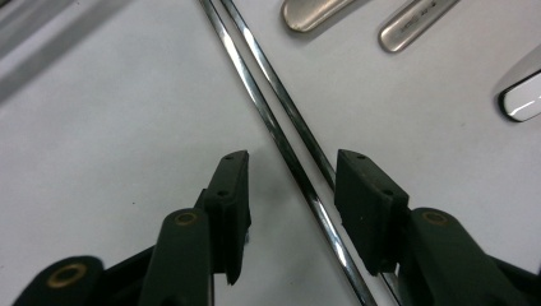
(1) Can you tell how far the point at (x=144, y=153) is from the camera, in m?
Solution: 0.115 metres.
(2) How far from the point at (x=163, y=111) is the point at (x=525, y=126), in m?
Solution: 0.164 metres.
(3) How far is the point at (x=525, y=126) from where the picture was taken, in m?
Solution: 0.129 metres.
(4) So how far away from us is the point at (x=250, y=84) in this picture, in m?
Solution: 0.116 metres.
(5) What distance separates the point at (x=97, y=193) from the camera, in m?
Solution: 0.114 metres.
